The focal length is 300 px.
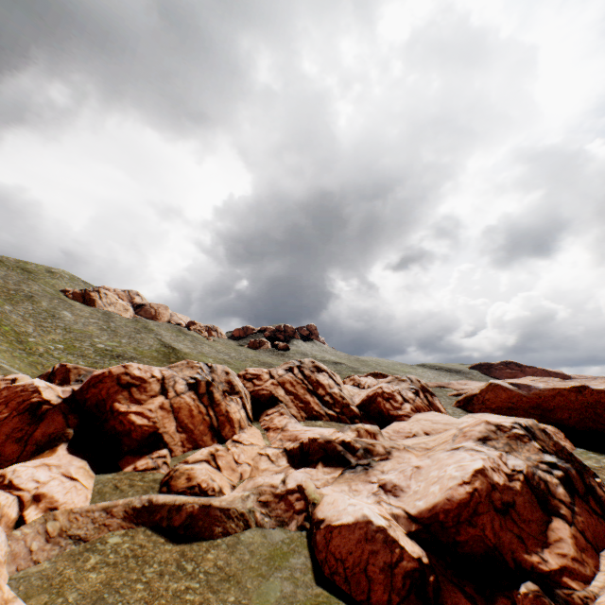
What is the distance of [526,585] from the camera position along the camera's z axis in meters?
12.5

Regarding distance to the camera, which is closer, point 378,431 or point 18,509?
point 18,509

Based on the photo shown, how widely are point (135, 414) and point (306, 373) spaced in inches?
887

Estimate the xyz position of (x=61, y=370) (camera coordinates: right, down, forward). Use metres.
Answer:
(-25.25, 7.09, 31.75)

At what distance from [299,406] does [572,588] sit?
88.3 ft

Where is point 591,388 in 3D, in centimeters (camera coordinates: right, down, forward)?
(4060, 1216, 4253)

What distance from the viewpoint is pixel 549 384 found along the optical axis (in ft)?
170

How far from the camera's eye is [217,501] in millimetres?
17141

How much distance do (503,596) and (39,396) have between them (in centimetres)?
2956

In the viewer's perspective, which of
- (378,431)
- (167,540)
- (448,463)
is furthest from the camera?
(378,431)

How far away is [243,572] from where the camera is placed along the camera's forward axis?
13.6 m

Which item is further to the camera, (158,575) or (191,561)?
(191,561)

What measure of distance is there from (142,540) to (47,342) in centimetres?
4413

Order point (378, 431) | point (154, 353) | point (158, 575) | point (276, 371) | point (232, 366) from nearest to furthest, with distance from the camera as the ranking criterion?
point (158, 575)
point (378, 431)
point (276, 371)
point (154, 353)
point (232, 366)

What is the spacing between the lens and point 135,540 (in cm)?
1477

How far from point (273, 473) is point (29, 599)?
13384 millimetres

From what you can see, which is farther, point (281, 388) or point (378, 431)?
point (281, 388)

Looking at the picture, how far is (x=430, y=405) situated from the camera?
4250 cm

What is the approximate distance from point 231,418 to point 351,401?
18427 mm

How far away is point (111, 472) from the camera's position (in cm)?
2016

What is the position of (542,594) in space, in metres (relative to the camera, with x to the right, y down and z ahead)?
(9.78, 11.90, 12.34)

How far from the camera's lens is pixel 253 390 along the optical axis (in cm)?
3753

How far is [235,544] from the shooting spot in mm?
15156
